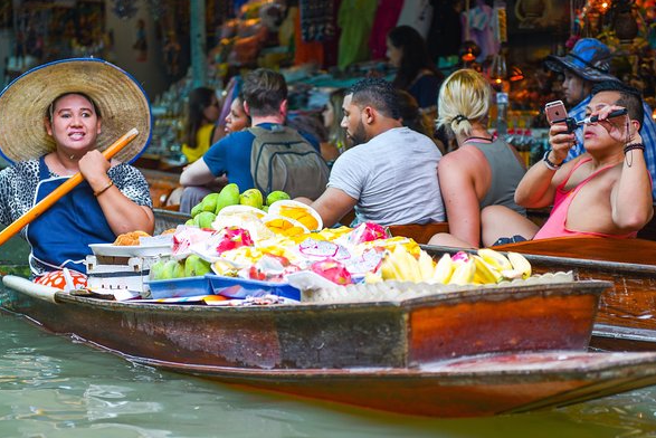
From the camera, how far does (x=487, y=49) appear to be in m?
17.5

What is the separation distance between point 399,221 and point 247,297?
322cm

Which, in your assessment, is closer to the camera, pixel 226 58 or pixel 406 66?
pixel 406 66

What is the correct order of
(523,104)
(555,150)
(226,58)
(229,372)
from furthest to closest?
(226,58) → (523,104) → (555,150) → (229,372)

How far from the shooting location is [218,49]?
23405 millimetres

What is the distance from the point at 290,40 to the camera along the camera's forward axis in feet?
72.2

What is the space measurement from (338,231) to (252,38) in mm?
14561

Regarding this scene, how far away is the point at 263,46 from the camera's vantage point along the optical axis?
22.5 metres

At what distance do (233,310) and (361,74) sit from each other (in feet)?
42.0

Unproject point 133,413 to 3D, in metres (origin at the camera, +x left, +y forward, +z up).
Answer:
(0.71, 7.59, -0.71)

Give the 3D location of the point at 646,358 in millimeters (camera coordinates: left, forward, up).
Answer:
(-870, 5718, -380)

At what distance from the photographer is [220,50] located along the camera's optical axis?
23.3 metres

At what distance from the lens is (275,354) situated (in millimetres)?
7200

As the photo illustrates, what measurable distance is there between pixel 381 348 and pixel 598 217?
2.54 metres

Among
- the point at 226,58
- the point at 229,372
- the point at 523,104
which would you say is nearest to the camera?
the point at 229,372

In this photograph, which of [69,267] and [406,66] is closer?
[69,267]

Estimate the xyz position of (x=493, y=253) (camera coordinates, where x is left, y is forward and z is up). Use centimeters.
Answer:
(-58, 740, -12)

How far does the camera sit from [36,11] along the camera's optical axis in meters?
28.0

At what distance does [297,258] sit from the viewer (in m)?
7.49

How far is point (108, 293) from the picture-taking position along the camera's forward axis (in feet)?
29.0

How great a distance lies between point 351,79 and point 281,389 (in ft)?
41.7

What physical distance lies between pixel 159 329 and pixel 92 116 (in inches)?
79.9

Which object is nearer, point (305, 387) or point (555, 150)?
point (305, 387)
